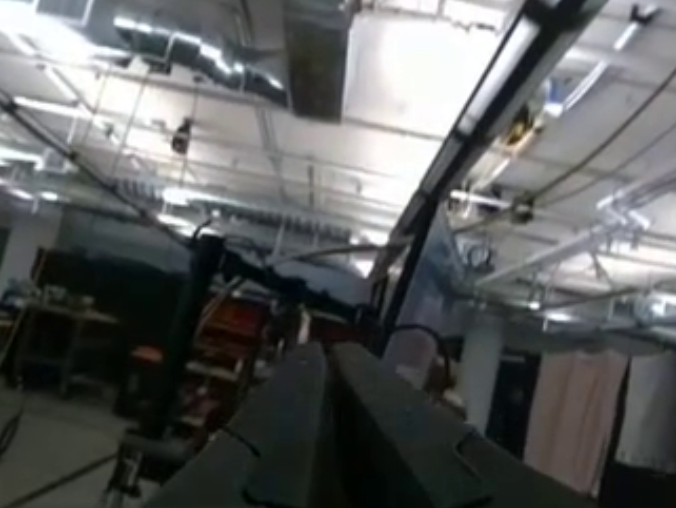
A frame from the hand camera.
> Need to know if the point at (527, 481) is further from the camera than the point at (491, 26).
No.
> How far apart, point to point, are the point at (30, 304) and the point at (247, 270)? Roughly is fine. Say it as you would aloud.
Four hundred forty-one centimetres.
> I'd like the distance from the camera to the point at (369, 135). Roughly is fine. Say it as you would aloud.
Four hundred eighty-two centimetres.
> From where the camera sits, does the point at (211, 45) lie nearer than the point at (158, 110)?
Yes.
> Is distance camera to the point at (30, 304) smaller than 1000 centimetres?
Yes.
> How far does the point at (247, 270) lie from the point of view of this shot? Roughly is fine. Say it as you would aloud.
One hundred thirty-one centimetres.
